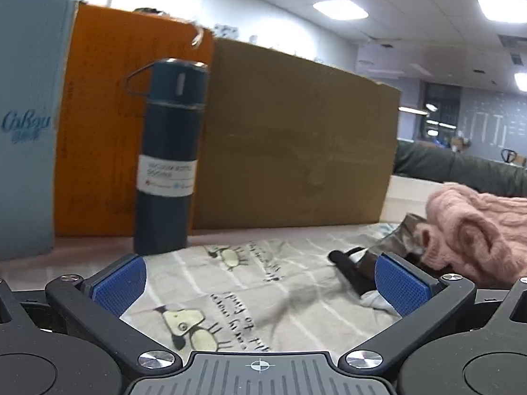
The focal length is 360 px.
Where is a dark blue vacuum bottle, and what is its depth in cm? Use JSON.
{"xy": [168, 156], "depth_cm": 35.8}
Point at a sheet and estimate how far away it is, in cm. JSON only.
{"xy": [251, 270], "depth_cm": 38.1}
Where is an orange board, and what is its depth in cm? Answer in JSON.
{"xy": [94, 138], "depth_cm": 38.2}
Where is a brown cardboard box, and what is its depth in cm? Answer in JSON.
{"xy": [299, 147], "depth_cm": 55.6}
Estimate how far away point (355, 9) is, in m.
4.313
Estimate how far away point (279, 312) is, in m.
0.274
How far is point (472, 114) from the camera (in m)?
5.631
